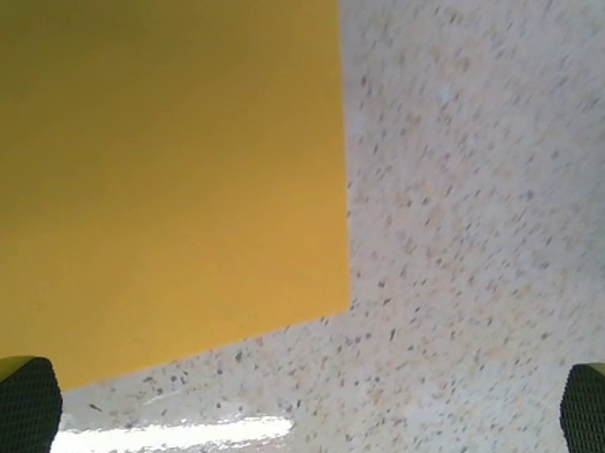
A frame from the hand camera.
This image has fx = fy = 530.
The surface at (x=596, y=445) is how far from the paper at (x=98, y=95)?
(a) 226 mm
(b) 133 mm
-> b
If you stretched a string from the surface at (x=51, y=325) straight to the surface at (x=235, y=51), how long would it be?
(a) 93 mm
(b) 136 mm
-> a
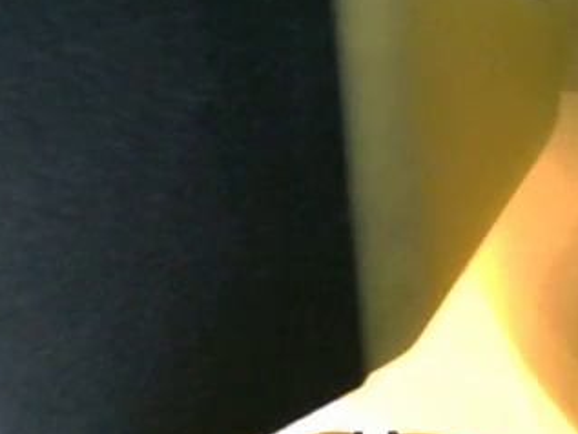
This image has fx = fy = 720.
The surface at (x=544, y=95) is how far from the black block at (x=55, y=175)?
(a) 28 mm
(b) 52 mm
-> b
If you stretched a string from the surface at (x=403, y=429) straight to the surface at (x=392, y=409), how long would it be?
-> 4 mm.
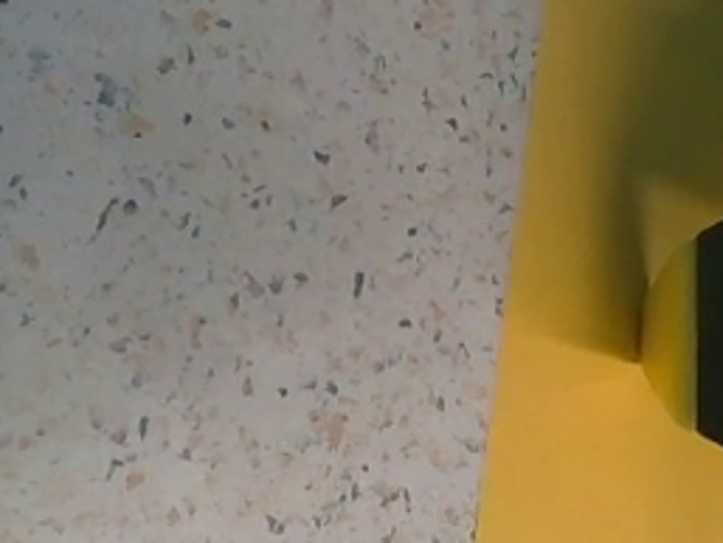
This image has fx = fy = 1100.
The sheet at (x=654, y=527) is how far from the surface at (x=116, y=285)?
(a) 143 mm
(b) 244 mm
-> a
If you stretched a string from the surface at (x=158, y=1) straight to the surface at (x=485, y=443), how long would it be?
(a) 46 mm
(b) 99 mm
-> b
